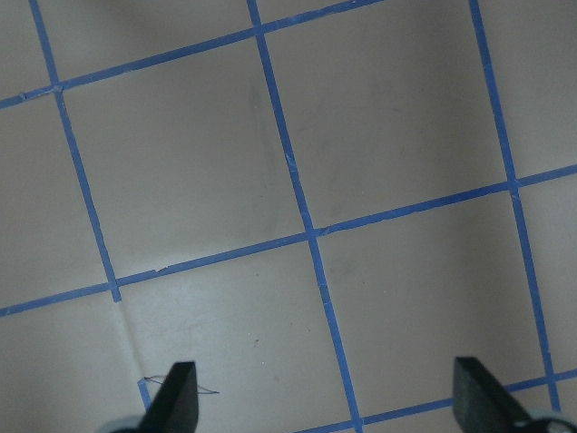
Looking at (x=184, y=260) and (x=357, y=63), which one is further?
(x=184, y=260)

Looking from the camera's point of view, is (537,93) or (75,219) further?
(75,219)

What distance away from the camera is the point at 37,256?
509mm

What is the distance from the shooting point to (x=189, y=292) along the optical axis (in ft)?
1.660

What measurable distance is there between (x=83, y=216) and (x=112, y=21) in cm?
22.7

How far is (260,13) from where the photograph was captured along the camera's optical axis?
47.1cm

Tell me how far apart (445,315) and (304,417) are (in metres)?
0.211

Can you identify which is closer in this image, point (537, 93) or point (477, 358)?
point (537, 93)

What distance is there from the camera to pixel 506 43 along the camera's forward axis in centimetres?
46.3

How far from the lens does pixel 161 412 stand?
11.3cm

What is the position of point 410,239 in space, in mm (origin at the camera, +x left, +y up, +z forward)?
(-142, -26, 489)

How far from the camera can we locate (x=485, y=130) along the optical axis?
0.473 meters

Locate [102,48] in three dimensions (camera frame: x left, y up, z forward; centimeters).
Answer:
(21.1, 19.1, 48.2)

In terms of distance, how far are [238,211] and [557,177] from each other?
36.6cm

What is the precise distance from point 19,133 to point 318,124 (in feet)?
1.150

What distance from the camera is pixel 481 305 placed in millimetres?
493

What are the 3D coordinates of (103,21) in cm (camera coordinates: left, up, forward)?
(20.9, 22.1, 47.9)

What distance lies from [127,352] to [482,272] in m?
0.435

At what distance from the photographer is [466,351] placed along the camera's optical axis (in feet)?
1.637

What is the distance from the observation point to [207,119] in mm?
485

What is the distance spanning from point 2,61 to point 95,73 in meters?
0.112
